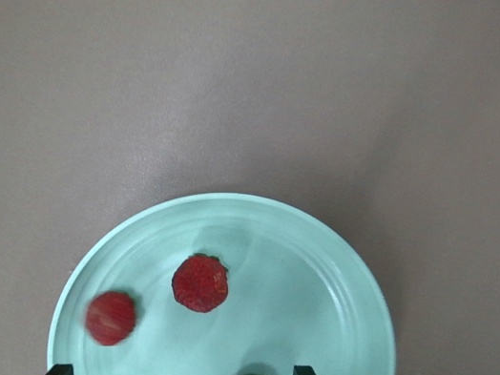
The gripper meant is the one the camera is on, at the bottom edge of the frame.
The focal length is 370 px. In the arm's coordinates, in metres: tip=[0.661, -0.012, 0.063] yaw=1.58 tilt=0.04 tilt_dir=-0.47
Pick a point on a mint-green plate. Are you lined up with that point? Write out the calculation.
Mint-green plate: pixel (305, 302)
Spot straight below the gripper: (193, 320)
Error right in the image ~ 0.069 m
Error up in the image ~ 0.010 m
Image right, in the arm's axes = (cos(yaw), sin(yaw)) = (cos(1.58), sin(1.58)) = (-0.009, 1.000)
Image up, in the arm's axes = (-sin(yaw), cos(yaw)) = (-1.000, -0.009)
Move = error right * image right + error up * image up = 0.069 * (-0.009, 1.000) + 0.010 * (-1.000, -0.009) = (-0.011, 0.069) m
Target = tip + move = (0.661, -0.012) + (-0.011, 0.069) = (0.650, 0.057) m
Length of the move = sqrt((-0.011)**2 + 0.069**2) = 0.070 m
Lined up (within 0.02 m)? 0.070 >= 0.02, so no
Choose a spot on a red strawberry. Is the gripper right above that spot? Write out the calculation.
Red strawberry: pixel (199, 285)
Spot straight below the gripper: (193, 320)
Error right in the image ~ 0.005 m
Error up in the image ~ 0.029 m
Image right, in the arm's axes = (cos(yaw), sin(yaw)) = (cos(1.58), sin(1.58)) = (-0.009, 1.000)
Image up, in the arm's axes = (-sin(yaw), cos(yaw)) = (-1.000, -0.009)
Move = error right * image right + error up * image up = 0.005 * (-0.009, 1.000) + 0.029 * (-1.000, -0.009) = (-0.029, 0.005) m
Target = tip + move = (0.661, -0.012) + (-0.029, 0.005) = (0.632, -0.007) m
Length of the move = sqrt((-0.029)**2 + 0.005**2) = 0.029 m
Lined up (within 0.02 m)? 0.029 >= 0.02, so no
